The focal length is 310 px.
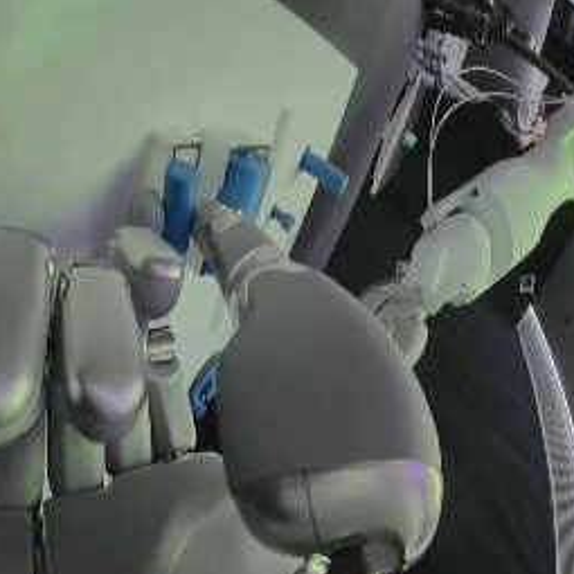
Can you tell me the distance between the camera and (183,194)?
116mm

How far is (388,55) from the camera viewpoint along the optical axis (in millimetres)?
415

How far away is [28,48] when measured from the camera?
0.174 ft

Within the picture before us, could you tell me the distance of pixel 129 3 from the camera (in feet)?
0.247

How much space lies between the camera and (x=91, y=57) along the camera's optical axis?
0.073 metres

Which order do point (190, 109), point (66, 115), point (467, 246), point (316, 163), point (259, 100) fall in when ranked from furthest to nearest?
point (467, 246) → point (316, 163) → point (259, 100) → point (190, 109) → point (66, 115)

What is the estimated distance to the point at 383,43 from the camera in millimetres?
371

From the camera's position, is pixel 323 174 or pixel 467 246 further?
pixel 467 246

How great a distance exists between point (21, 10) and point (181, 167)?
7.7 centimetres

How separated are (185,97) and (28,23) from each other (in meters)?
0.075

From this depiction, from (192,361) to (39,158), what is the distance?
23.2 centimetres

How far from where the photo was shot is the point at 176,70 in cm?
10.8

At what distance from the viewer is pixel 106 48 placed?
0.251 feet

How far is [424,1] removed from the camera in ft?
1.617

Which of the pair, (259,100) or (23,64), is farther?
(259,100)

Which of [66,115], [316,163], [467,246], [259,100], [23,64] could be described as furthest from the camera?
[467,246]

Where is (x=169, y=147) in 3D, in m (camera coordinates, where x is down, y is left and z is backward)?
(-0.047, 0.047, -0.114)

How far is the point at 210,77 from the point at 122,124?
0.050 metres

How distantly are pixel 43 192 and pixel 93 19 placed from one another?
51mm

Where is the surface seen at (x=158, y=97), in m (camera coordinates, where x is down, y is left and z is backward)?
(-0.063, 0.049, -0.107)

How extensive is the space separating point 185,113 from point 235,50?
1.54 inches

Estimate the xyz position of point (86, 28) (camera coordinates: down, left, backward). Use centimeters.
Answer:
(-6.7, 5.7, -6.7)

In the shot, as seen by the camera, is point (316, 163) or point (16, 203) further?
point (316, 163)
